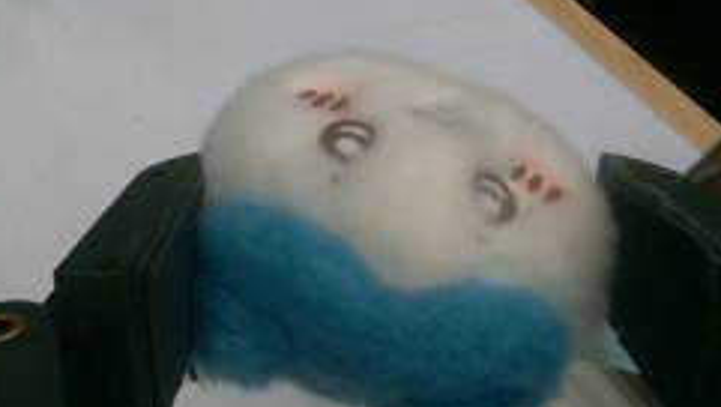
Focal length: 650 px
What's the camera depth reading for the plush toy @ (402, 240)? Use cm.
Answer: It's roughly 7.0 cm from the lens.
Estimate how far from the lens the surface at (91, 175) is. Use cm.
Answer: 23.9 cm or so.
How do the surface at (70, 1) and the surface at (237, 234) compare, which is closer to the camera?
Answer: The surface at (237, 234) is closer.
